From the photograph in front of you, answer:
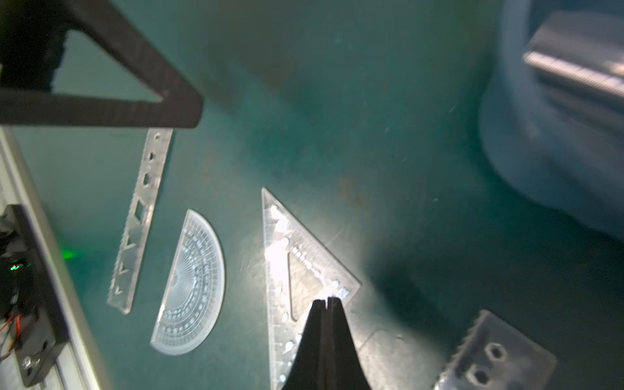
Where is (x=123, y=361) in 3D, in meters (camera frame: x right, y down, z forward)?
(-0.166, 0.137, 0.189)

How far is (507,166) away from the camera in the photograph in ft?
0.381

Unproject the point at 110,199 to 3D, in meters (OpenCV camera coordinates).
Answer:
(-0.211, 0.007, 0.225)

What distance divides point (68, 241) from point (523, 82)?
1.269 ft

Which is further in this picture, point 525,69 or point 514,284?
point 514,284

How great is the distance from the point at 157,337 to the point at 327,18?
273 mm

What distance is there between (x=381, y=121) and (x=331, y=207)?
0.201 feet

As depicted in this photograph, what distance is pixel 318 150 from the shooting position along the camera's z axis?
0.503 ft

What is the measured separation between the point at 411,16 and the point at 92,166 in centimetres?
33.9

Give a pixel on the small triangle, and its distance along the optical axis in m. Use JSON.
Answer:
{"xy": [277, 236], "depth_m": 0.155}

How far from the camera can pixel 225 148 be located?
0.597 feet

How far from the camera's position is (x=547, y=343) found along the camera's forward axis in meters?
0.101

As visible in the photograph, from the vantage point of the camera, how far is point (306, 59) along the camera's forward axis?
167 millimetres

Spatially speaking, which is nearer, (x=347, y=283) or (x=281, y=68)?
(x=347, y=283)

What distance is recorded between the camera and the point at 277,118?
0.169m

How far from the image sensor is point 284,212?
0.156 meters

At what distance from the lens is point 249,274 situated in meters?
0.159

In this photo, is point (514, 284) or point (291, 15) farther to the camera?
point (291, 15)
